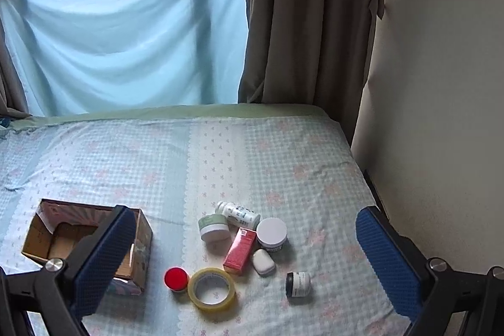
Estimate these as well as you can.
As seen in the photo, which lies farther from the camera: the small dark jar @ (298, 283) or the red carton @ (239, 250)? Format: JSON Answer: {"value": "red carton"}
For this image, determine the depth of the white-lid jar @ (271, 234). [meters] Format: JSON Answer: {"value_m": 0.536}
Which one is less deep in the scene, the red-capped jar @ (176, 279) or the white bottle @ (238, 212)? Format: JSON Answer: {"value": "red-capped jar"}
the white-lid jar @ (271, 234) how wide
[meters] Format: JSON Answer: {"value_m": 0.067}
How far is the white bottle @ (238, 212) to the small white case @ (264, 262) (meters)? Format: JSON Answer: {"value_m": 0.131}
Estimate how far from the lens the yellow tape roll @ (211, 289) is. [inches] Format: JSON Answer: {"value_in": 19.0}
